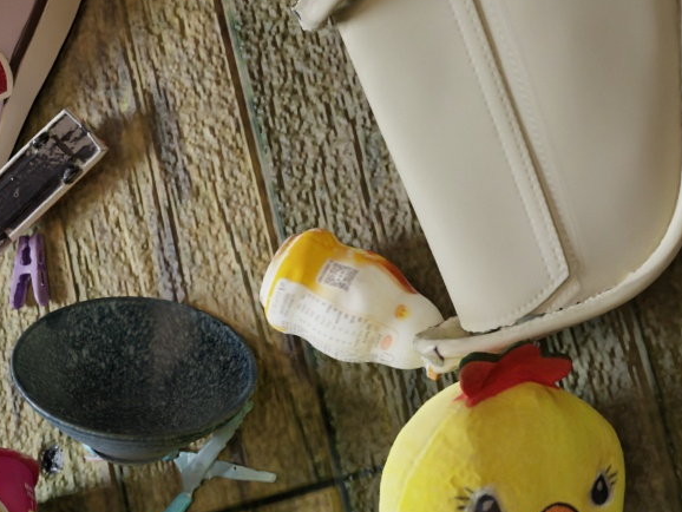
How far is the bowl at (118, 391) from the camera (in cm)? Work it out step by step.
Endpoints: (12, 380), (256, 380)
True size ≈ 14.1 cm
Apparent size = 256 - 12 = 244 px
Focal length ≈ 1080 px
Depth = focal length · true size / apparent size = 1080 · 14.1 / 244 = 62.4 cm
